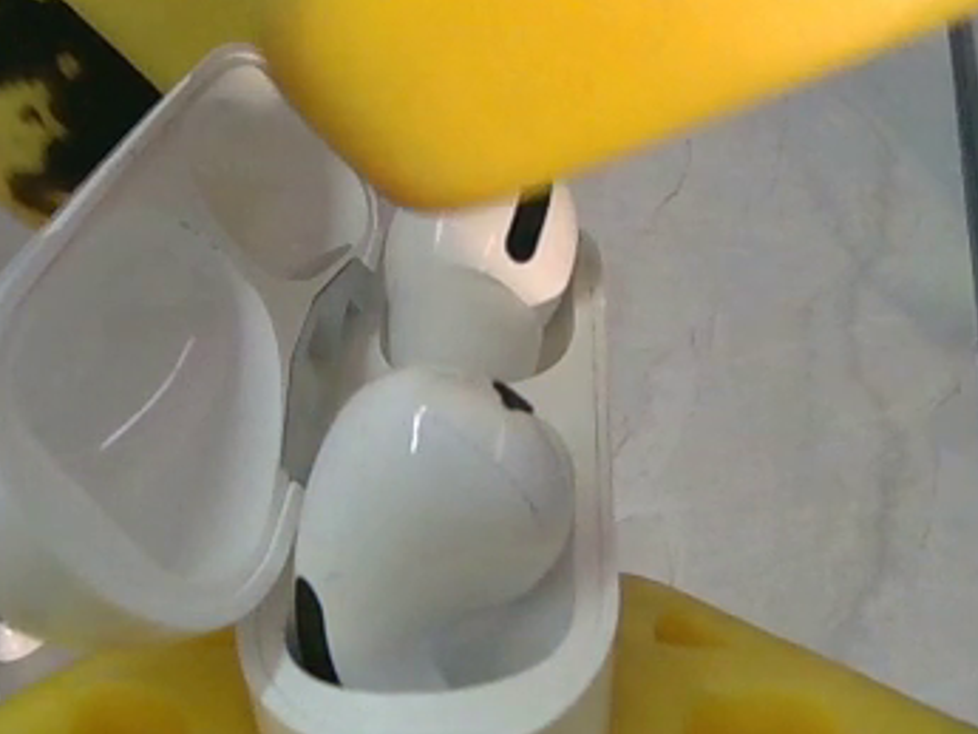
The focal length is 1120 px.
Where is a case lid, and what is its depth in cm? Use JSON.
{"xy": [114, 406], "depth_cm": 6.0}
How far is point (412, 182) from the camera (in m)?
0.057
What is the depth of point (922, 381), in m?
0.374
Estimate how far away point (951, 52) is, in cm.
55.5
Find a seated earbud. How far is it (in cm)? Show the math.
Position in the image: (437, 505)
Edge pixels: (407, 691), (459, 378)
Apparent size = sqrt((459 - 407)^2 + (691 - 378)^2) = 317 px
Physical size ≈ 1.6 cm
Distance from the camera = focal length * physical size / apparent size = 1120 * 1.6 / 317 = 5.7 cm
